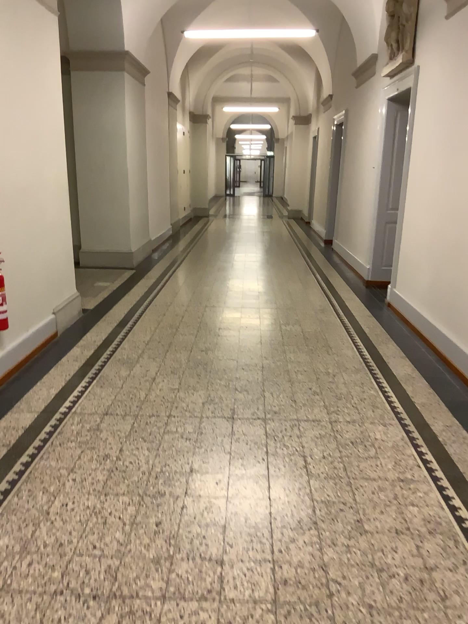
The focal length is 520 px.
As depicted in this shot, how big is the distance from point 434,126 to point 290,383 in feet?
8.90

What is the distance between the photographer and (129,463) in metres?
2.70

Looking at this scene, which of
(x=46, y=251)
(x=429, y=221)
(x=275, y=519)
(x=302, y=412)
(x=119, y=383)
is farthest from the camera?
(x=429, y=221)

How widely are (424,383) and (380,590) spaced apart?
2.13 metres

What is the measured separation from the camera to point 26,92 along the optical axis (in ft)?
13.2

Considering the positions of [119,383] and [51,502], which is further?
[119,383]

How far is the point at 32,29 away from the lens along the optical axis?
4133mm

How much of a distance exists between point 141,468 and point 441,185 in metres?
3.56

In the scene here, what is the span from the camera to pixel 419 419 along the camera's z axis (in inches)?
127

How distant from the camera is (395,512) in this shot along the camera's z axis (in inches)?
92.8

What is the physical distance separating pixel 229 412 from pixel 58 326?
2.14m

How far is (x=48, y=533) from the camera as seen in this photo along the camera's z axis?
217 cm

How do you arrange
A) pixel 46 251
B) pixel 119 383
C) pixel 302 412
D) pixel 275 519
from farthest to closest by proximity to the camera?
pixel 46 251 → pixel 119 383 → pixel 302 412 → pixel 275 519

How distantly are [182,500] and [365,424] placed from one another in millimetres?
1293

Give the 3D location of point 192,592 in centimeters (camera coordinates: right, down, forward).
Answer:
(-15, 105, 189)

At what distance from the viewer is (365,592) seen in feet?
6.25

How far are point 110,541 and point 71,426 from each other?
105 centimetres

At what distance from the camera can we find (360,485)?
8.38ft

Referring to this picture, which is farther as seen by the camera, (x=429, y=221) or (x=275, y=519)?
(x=429, y=221)

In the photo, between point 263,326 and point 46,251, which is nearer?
point 46,251

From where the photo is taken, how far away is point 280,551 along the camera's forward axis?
6.91ft

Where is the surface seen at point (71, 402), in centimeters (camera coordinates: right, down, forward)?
(-105, 63, 337)

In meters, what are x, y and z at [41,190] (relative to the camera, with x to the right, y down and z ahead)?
(-1.58, -0.95, 4.30)
